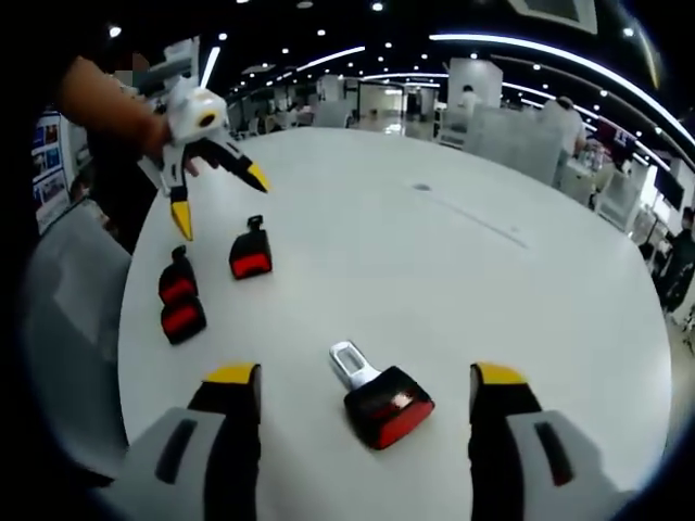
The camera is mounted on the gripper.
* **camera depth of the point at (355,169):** 56 centimetres.
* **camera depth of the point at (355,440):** 13 centimetres.
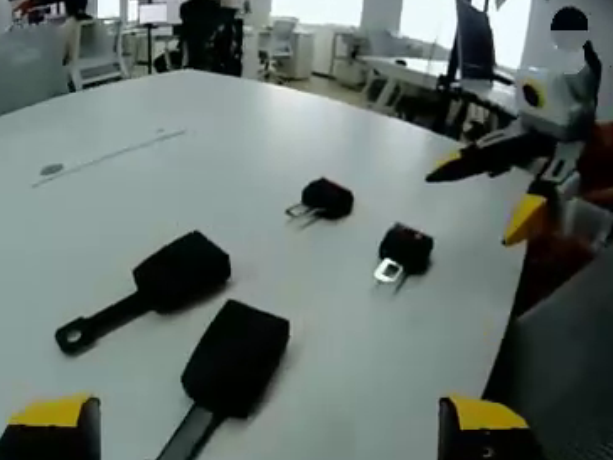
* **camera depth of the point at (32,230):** 34 centimetres.
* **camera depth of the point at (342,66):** 452 centimetres.
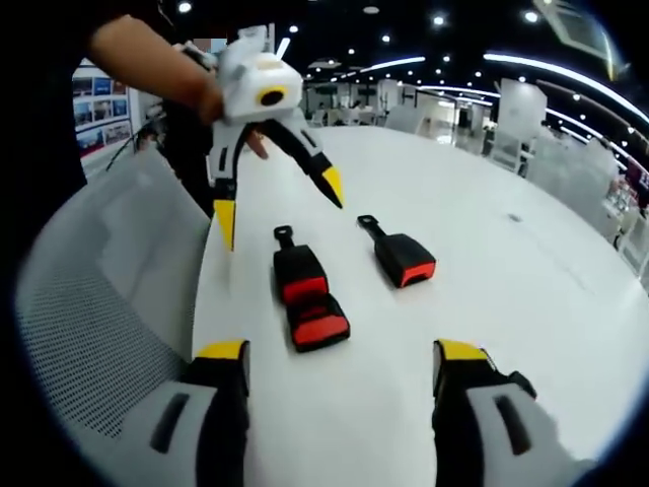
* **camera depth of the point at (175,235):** 27 centimetres.
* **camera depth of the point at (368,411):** 13 centimetres.
